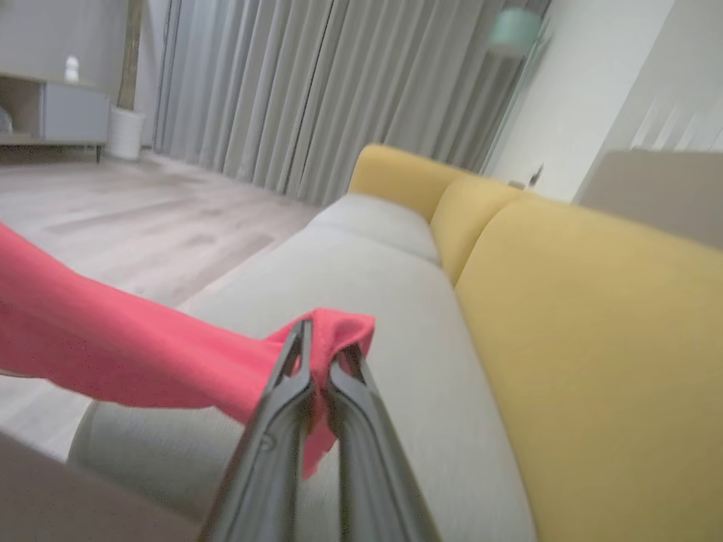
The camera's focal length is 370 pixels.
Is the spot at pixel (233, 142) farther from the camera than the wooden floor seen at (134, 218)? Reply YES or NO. YES
